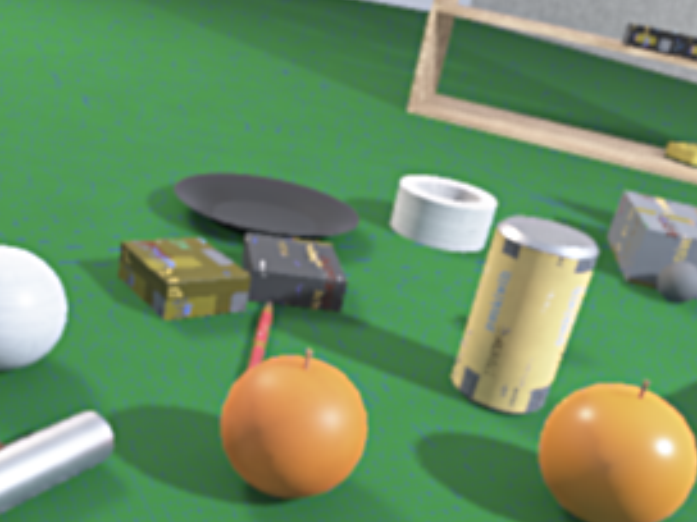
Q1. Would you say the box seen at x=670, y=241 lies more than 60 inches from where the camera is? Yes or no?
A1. No

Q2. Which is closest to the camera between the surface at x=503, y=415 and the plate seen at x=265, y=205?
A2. The surface at x=503, y=415

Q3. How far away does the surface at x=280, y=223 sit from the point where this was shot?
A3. 32.8 inches

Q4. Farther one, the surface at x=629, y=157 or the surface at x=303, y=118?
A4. The surface at x=629, y=157

